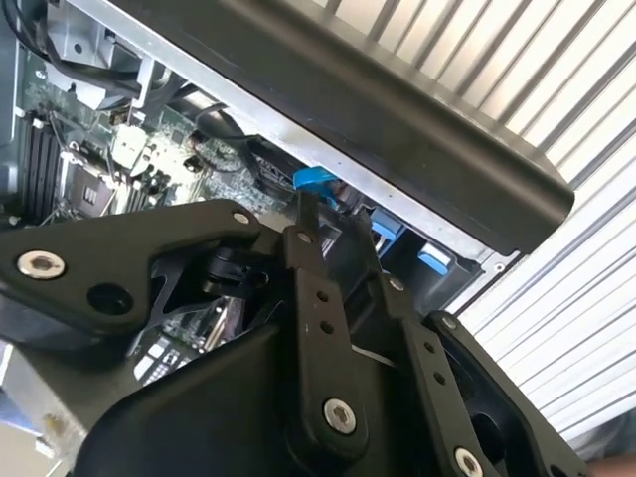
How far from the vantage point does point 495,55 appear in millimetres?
284

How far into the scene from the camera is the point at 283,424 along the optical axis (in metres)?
0.070

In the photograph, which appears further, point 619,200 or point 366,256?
point 619,200

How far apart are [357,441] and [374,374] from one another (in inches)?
1.05

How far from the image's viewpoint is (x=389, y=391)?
9.0 cm

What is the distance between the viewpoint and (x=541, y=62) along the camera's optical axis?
0.278 meters

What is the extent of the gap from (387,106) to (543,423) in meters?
0.125

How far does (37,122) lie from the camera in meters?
0.387

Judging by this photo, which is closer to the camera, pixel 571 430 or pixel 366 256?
pixel 366 256

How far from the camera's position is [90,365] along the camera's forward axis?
0.239 feet

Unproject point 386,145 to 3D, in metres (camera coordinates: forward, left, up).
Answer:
(0.171, -0.030, 0.040)

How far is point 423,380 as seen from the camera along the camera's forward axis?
0.086 metres

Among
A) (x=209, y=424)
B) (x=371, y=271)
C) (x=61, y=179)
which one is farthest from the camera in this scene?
(x=61, y=179)

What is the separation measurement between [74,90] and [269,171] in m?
0.160

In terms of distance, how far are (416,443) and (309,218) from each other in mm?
83

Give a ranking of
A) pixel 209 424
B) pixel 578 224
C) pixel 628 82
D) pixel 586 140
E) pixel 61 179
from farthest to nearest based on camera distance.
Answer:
pixel 61 179 → pixel 578 224 → pixel 586 140 → pixel 628 82 → pixel 209 424

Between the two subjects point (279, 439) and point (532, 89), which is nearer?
point (279, 439)

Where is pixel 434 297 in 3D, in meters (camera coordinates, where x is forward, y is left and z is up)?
(0.234, -0.071, -0.036)

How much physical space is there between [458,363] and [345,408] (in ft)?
0.183

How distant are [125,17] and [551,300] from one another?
1.295ft

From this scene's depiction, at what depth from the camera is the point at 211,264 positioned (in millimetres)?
113

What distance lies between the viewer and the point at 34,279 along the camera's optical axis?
0.068 meters

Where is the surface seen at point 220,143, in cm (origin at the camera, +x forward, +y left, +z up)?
(36.0, 8.8, 8.5)
